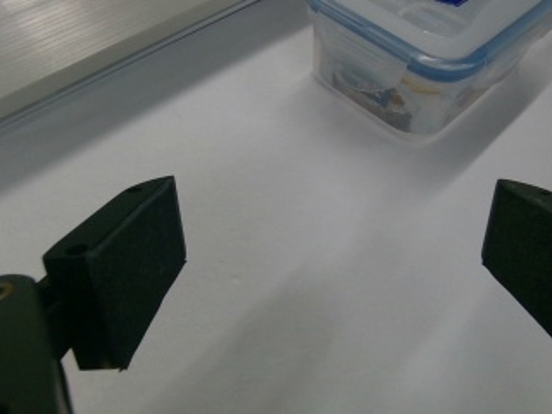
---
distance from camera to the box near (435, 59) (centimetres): 14.3
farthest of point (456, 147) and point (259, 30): point (259, 30)
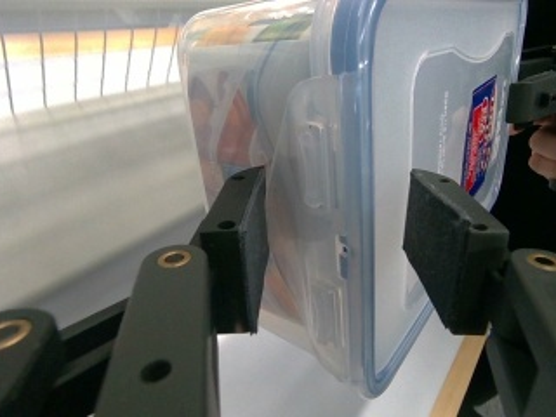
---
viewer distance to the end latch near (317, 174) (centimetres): 11.4
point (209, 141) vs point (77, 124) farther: point (77, 124)
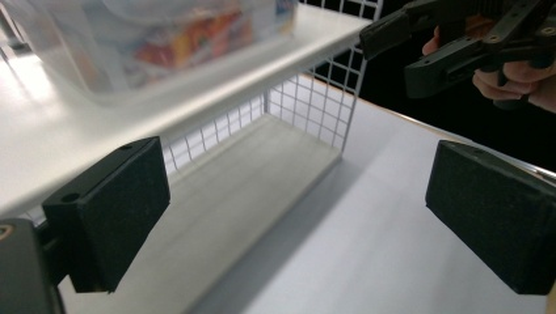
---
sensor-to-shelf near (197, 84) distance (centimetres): 18.8
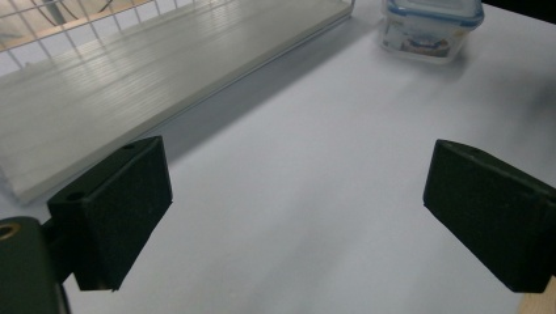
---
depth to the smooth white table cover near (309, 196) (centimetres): 20.5
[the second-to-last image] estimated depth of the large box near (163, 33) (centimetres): 16.2
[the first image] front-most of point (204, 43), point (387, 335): point (387, 335)
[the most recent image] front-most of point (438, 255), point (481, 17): point (438, 255)
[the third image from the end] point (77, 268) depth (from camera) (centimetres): 27.0
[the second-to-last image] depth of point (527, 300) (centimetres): 29.7
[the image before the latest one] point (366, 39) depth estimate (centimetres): 22.2
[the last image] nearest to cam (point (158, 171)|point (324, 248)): point (158, 171)
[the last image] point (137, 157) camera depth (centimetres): 7.8
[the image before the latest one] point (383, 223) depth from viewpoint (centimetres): 35.5
